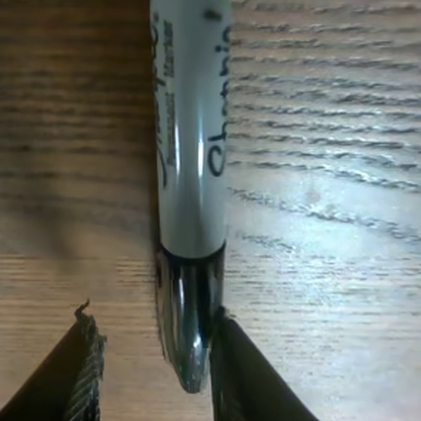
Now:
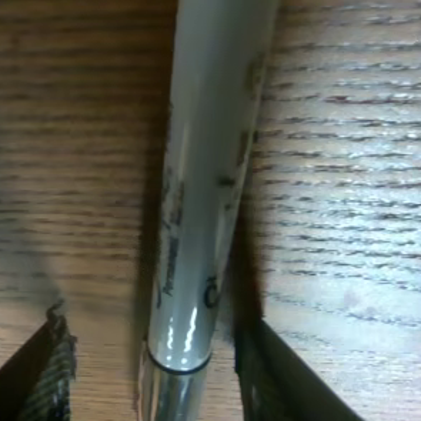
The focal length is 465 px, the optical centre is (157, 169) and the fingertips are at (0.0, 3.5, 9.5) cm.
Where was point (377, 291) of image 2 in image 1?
[337, 185]
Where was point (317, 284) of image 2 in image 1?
[281, 178]
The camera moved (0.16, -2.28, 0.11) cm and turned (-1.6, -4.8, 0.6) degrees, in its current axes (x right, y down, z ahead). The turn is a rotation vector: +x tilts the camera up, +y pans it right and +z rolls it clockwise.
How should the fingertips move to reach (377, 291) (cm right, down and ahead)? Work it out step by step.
Same point in image 1: (337, 185)
Lens distortion: small
Corrected for the turn = (337, 185) rotated by (1.6, 4.8, -0.6) degrees = (383, 170)
Parallax in y = 170 - 291 = -121 px
Pixels from centre = 170 - 169 = 1 px
Depth = (focal length * move down - pixels from centre * move ahead) / parallax = (465 * (-2.28) - 1 * 0.11) / (-121) = (-1060.2 - 0.11) / (-121) = -1060.31 / (-121) = 8.8 cm
Right of the camera = (x - centre x) * depth / focal length = (377 - 157) * 8.8 / 465 = 4.2 cm
Down from the camera = (y - centre y) * depth / focal length = (291 - 169) * 8.8 / 465 = 2.3 cm
Offset = (right, down, depth) - fingertips = (4.2, 2.3, 8.8) - (0.0, 3.5, 9.5) = (4.2, -1.2, -0.7) cm
Between the fingers? maybe
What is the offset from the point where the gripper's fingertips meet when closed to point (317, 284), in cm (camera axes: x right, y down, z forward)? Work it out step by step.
Same point in image 1: (281, 178)
Lens distortion: small
Corrected for the turn = (281, 178) rotated by (1.6, 4.8, -0.6) degrees = (324, 164)
Parallax in y = 164 - 284 = -120 px
Pixels from centre = 164 - 169 = -5 px
Depth = (focal length * move down - pixels from centre * move ahead) / parallax = (465 * (-2.28) - (-5) * 0.11) / (-120) = (-1060.2 - (-0.55)) / (-120) = -1059.65 / (-120) = 8.8 cm
Right of the camera = (x - centre x) * depth / focal length = (317 - 157) * 8.8 / 465 = 3.0 cm
Down from the camera = (y - centre y) * depth / focal length = (284 - 169) * 8.8 / 465 = 2.2 cm
Offset = (right, down, depth) - fingertips = (3.0, 2.2, 8.8) - (0.0, 3.5, 9.5) = (3.0, -1.3, -0.7) cm
Between the fingers? maybe
